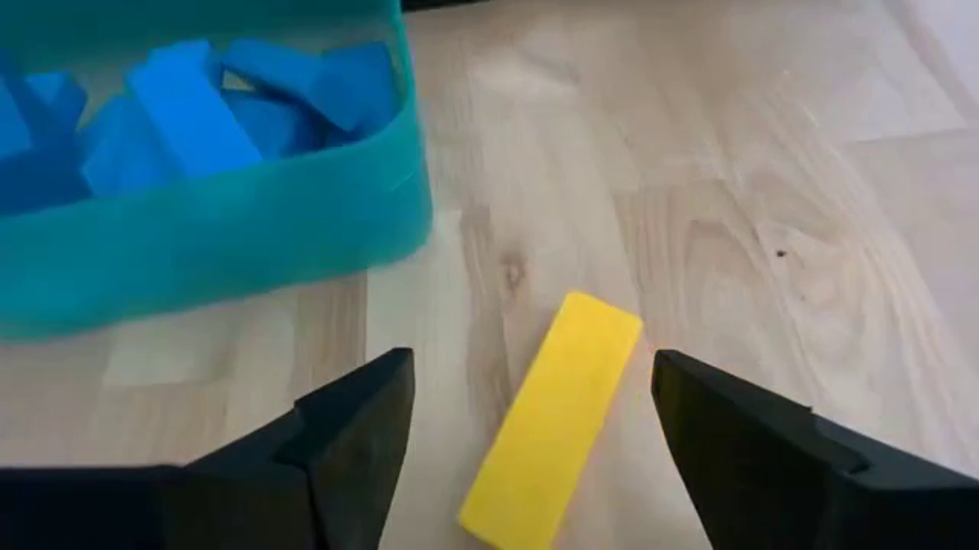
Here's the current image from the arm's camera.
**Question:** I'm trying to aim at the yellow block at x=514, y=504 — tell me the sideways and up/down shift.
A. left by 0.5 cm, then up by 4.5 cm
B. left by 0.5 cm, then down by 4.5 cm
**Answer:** B

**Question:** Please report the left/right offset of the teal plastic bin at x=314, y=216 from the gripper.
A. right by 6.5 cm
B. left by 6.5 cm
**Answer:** B

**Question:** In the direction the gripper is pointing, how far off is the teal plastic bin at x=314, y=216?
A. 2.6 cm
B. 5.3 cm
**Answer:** B

